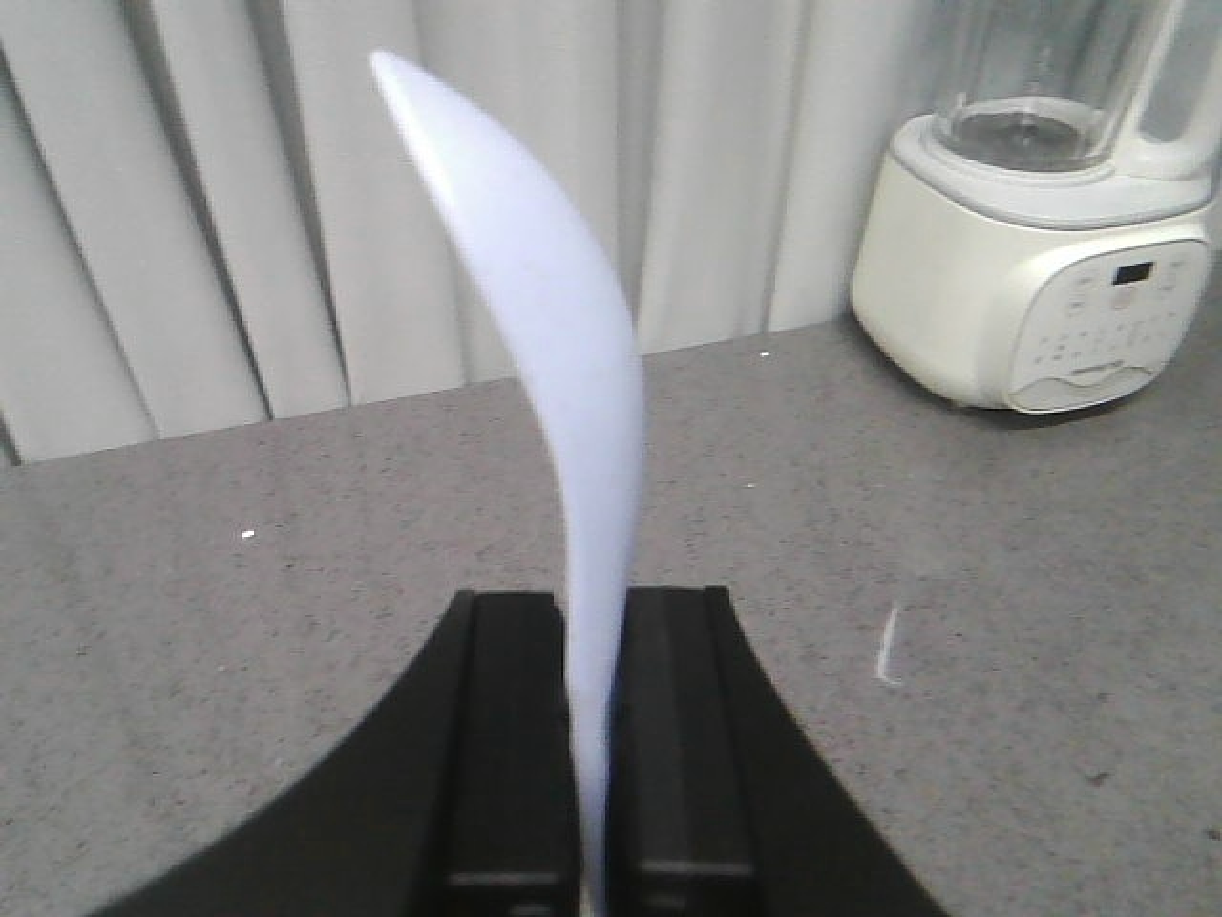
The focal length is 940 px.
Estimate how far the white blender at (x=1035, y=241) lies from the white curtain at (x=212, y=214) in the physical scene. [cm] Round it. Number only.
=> 54
